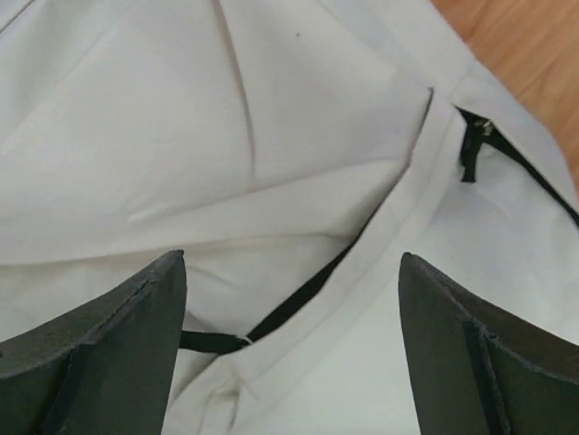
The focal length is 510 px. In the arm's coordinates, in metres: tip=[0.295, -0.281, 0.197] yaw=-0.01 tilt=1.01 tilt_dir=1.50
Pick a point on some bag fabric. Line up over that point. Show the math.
Bag fabric: at (210, 93)
Where the gripper would land: (272, 263)
Gap right in the picture ≈ -0.033 m
Gap up in the picture ≈ 0.085 m
Picture right, in the arm's axes = (cos(yaw), sin(yaw)) = (cos(-0.01), sin(-0.01)) = (1.000, -0.010)
Picture up, in the arm's axes = (-sin(yaw), cos(yaw)) = (0.010, 1.000)
Move = gap right * picture right + gap up * picture up = -0.033 * (1.000, -0.010) + 0.085 * (0.010, 1.000) = (-0.032, 0.085) m
New position = tip + move = (0.295, -0.281) + (-0.032, 0.085) = (0.263, -0.196) m
Length of the move = sqrt((-0.032)^2 + 0.085^2) = 0.091 m
Lined up before moving (within 0.02 m)? 0.091 >= 0.02, so no
